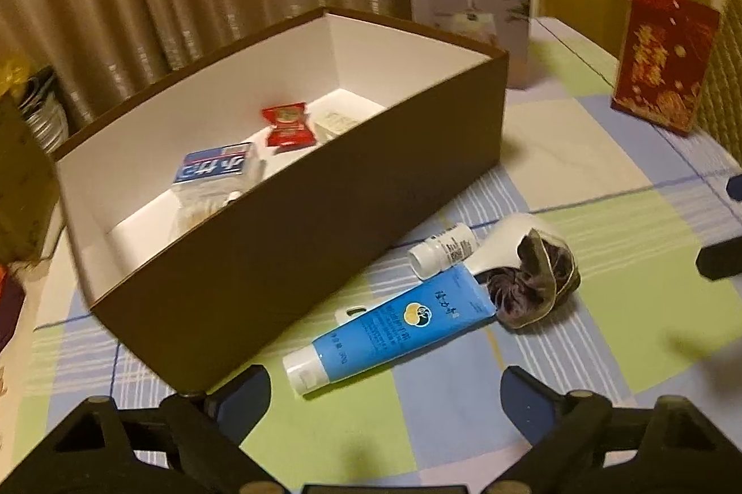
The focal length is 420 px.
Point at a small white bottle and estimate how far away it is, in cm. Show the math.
Location: (443, 250)
Endpoints: (411, 266), (474, 235)
Span in the image = sqrt((474 - 411)^2 + (266 - 235)^2) = 70 px
True span: about 5.1 cm
Distance = focal length * true span / span in the image = 420 * 5.1 / 70 = 30.6 cm
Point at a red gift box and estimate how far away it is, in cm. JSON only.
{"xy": [664, 59], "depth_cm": 34.9}
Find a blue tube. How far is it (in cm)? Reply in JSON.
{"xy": [395, 328], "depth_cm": 26.2}
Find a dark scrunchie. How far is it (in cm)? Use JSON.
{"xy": [533, 286], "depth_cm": 24.3}
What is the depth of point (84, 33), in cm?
100.9
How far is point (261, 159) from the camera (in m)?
0.422
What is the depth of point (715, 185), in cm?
35.0
